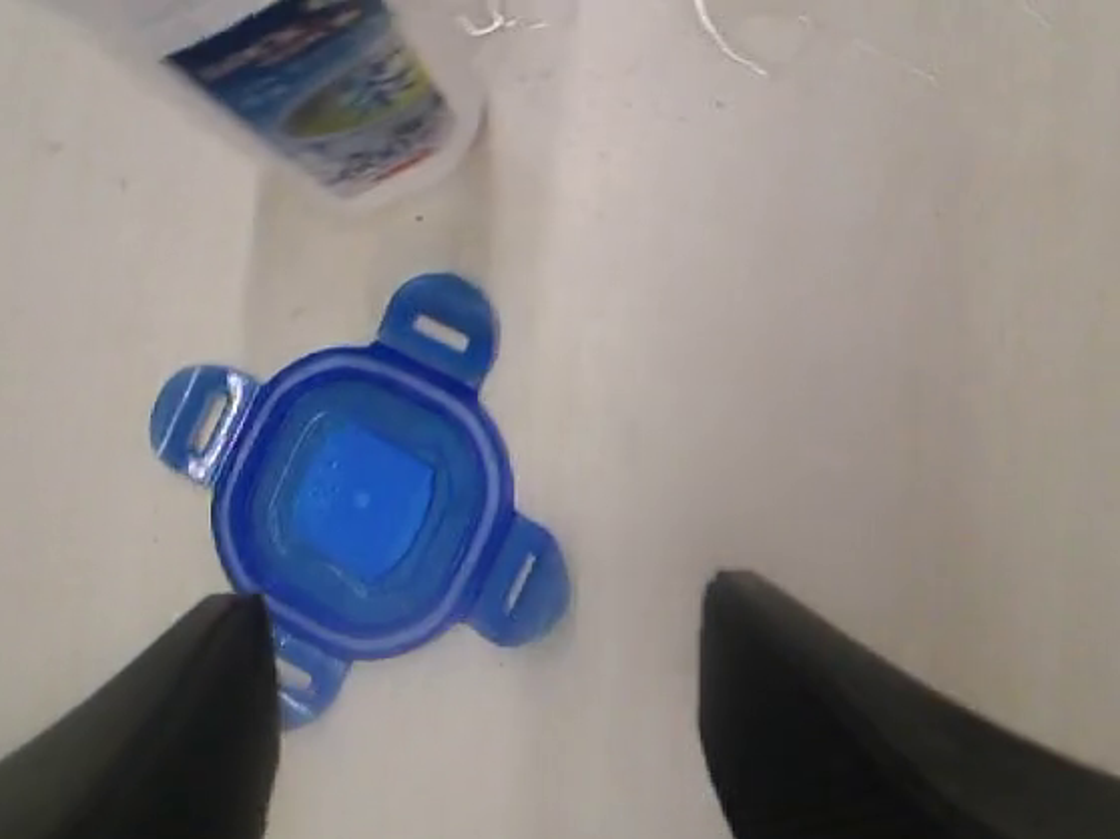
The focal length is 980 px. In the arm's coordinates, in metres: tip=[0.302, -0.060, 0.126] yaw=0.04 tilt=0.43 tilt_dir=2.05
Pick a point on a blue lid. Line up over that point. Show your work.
Blue lid: at (360, 476)
Where the gripper would land: (585, 569)
Gap right in the picture ≈ -0.063 m
Gap up in the picture ≈ 0.025 m
Picture right, in the arm's axes = (cos(yaw), sin(yaw)) = (cos(0.04), sin(0.04)) = (0.999, 0.040)
Picture up, in the arm's axes = (-sin(yaw), cos(yaw)) = (-0.040, 0.999)
Move = gap right · picture right + gap up · picture up = -0.063 · (0.999, 0.040) + 0.025 · (-0.040, 0.999) = (-0.064, 0.022) m
New position = tip + move = (0.302, -0.060) + (-0.064, 0.022) = (0.238, -0.038) m
Distance to move = √((-0.064)² + 0.022²) = 0.068 m
Lined up before moving (within 0.02 m)? 0.068 ≥ 0.02, so no
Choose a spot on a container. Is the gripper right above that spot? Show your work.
Container: at (360, 91)
Where the gripper would land: (585, 569)
Gap right in the picture ≈ -0.043 m
Gap up in the picture ≈ 0.109 m
Picture right, in the arm's axes = (cos(yaw), sin(yaw)) = (cos(0.04), sin(0.04)) = (0.999, 0.040)
Picture up, in the arm's axes = (-sin(yaw), cos(yaw)) = (-0.040, 0.999)
Move = gap right · picture right + gap up · picture up = -0.043 · (0.999, 0.040) + 0.109 · (-0.040, 0.999) = (-0.047, 0.107) m
New position = tip + move = (0.302, -0.060) + (-0.047, 0.107) = (0.255, 0.047) m
Distance to move = √((-0.047)² + 0.107²) = 0.117 m
Lined up (within 0.02 m)? 0.117 ≥ 0.02, so no
